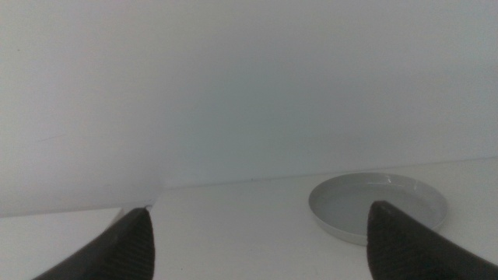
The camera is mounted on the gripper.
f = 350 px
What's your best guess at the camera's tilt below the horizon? 18°
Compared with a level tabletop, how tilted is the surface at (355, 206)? 1°
